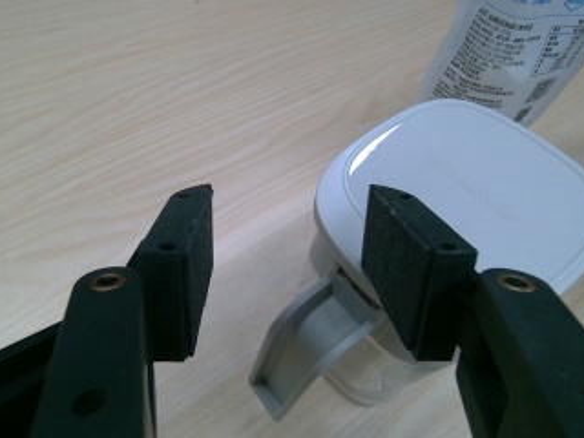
In three-dimensional space, how far apart are the spot at pixel [48, 188] and the spot at pixel [345, 68]?
=> Approximately 27.7 cm
What's the z-distance of the spot at pixel [48, 188] from the camera?
=> Approximately 24.6 cm
Compute the depth of the spot at pixel [495, 150] in camera coordinates.
=> Approximately 14.9 cm
Is the spot at pixel [245, 218] set back farther from the camera than the spot at pixel [110, 375]? (Y/N)
=> Y
What depth does the camera see the spot at pixel [13, 371] at?
=> Approximately 6.4 cm
Estimate how far from the lens the spot at pixel [345, 68] is.
=> Approximately 37.9 cm
